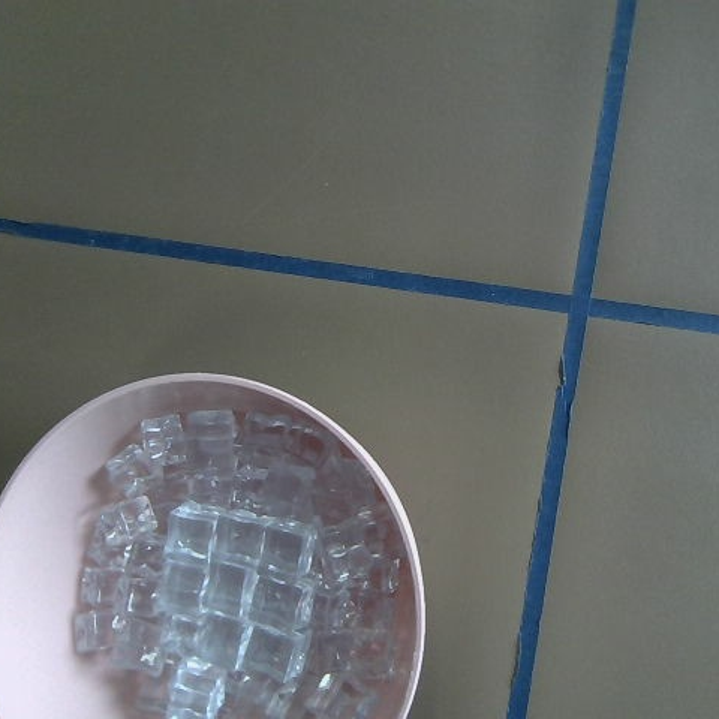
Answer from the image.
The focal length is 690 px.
(1) Check whether the width of the ice seen at x=92, y=625 is under 0.3 inches.
[A] Yes
[B] No
Solution: B
(2) Tell me the distance from the viewpoint to the ice seen at x=92, y=625.
[A] 7.3 inches
[B] 25.3 inches
[C] 13.6 inches
Solution: C
(3) Find the distance between the pink bowl seen at x=32, y=553 and the ice seen at x=92, y=625.
[A] 3.5 inches
[B] 11.5 inches
[C] 6.3 inches
[D] 1.9 inches
Solution: D
